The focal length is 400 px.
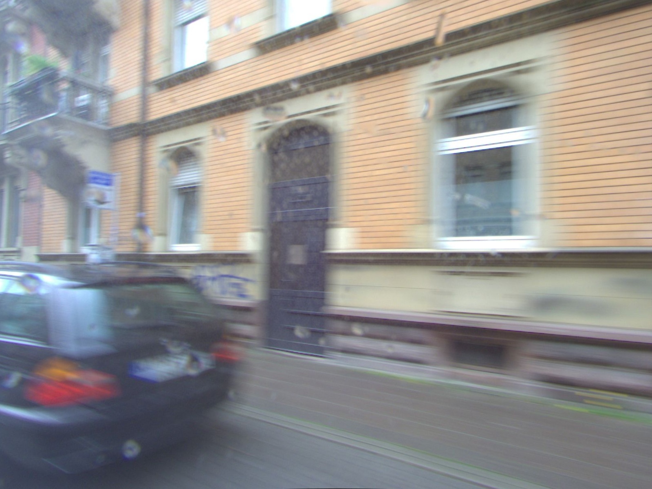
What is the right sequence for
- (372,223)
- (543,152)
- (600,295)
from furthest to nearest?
(372,223) → (543,152) → (600,295)

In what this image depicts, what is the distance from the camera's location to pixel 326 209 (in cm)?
628

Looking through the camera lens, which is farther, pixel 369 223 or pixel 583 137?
pixel 369 223

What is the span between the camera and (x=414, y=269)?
5208 millimetres

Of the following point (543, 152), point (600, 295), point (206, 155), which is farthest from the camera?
point (206, 155)

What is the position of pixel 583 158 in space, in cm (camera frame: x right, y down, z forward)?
(277, -89, 427)

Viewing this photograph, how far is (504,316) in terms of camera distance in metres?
4.60

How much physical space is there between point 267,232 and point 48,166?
21.7ft

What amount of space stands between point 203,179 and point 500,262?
5.45 m

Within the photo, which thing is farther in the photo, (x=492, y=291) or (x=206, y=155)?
(x=206, y=155)

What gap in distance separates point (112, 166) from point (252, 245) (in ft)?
14.7

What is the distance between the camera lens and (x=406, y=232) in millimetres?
5306

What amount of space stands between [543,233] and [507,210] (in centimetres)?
61

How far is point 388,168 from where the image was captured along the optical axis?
5502mm

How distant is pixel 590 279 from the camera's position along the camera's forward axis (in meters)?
4.16

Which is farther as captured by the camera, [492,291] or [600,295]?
[492,291]

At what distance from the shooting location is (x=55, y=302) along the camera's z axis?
2484 millimetres

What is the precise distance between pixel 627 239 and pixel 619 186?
21.0 inches

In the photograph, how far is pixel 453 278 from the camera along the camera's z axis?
4964 mm

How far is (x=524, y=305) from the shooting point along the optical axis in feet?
14.7

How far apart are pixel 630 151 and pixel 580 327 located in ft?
5.98

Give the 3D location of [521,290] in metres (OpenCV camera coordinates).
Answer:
(2.23, 0.50, 4.52)

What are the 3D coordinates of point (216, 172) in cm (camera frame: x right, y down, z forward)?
(-200, -127, 740)
